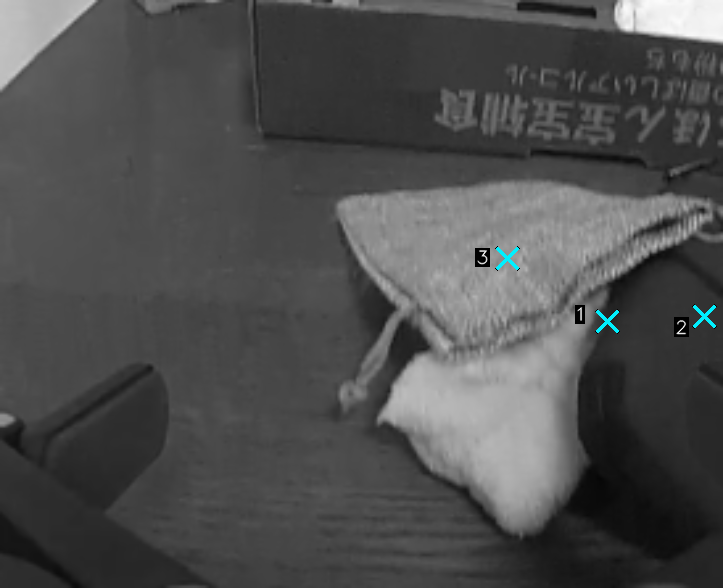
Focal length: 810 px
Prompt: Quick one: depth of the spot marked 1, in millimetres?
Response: about 212 mm

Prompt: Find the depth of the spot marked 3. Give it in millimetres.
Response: about 235 mm

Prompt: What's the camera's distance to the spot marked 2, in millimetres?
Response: about 212 mm

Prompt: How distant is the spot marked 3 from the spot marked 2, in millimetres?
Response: about 60 mm

